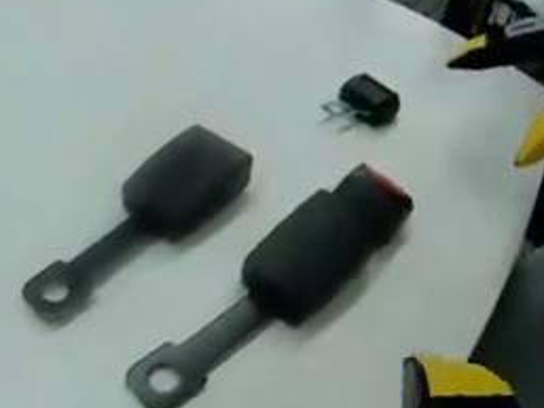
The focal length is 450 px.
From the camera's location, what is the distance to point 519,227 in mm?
362

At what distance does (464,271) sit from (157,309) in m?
0.214

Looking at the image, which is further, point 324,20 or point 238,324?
point 324,20

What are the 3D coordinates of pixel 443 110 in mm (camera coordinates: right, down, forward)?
(198, -96, 478)

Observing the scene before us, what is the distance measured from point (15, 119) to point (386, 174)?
0.292 m

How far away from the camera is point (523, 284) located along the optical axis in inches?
11.97

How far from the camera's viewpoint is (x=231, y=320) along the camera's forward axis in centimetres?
22.5

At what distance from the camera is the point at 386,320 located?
0.256m

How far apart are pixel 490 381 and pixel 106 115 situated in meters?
0.308

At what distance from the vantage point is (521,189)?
40.9cm

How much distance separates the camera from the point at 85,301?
20.9cm

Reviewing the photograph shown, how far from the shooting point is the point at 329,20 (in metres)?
0.600

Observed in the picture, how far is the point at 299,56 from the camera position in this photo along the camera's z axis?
0.480m

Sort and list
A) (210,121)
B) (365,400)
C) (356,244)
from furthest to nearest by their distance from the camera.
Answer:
(210,121) > (356,244) > (365,400)

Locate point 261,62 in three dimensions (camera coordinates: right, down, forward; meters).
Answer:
(-0.008, -0.144, 0.447)

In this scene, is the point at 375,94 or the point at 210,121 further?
the point at 375,94

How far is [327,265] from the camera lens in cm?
24.2

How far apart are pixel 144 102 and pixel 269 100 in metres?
0.112

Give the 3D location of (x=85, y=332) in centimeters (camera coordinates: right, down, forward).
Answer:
(-8.5, 6.4, 19.7)

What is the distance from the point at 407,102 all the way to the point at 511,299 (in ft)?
0.800

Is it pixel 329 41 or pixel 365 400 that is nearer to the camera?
pixel 365 400

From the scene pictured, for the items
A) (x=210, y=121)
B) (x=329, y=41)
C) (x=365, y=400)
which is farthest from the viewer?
(x=329, y=41)

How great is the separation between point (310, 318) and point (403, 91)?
0.329m
